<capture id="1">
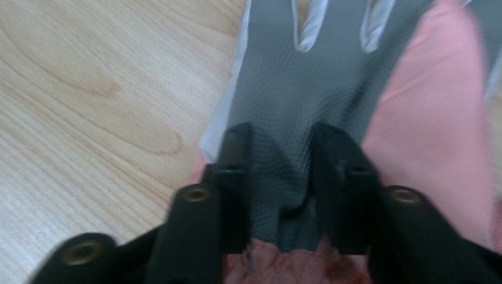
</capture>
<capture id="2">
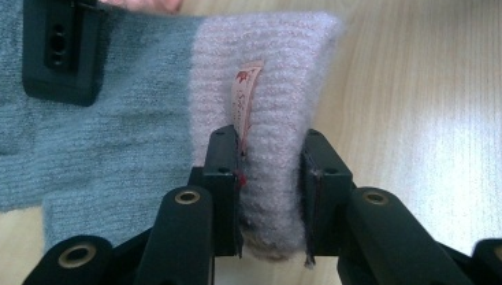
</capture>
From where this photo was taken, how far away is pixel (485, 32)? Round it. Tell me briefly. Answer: Maybe 19 cm.
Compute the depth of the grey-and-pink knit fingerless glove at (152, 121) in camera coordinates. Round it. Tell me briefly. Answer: Approximately 12 cm.
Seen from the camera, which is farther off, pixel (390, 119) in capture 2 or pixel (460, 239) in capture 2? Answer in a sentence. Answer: It's pixel (390, 119) in capture 2.
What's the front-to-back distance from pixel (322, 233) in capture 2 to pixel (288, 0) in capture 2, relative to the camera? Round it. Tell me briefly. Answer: Approximately 17 cm.
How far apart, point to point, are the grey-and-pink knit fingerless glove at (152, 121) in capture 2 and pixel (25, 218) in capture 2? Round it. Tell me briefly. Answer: Straight line: 17 cm.
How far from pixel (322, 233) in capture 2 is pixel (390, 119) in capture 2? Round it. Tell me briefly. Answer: 13 cm or so.
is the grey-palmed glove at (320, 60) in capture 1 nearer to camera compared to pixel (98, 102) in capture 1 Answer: yes
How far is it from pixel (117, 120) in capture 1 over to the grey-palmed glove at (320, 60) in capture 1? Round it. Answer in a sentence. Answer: My estimate is 9 cm.
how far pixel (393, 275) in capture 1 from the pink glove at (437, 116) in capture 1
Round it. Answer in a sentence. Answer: I'd say 6 cm.
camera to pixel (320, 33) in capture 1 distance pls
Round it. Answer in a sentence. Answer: The depth is 10 cm.
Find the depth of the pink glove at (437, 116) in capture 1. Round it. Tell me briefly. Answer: Somewhere near 10 cm.
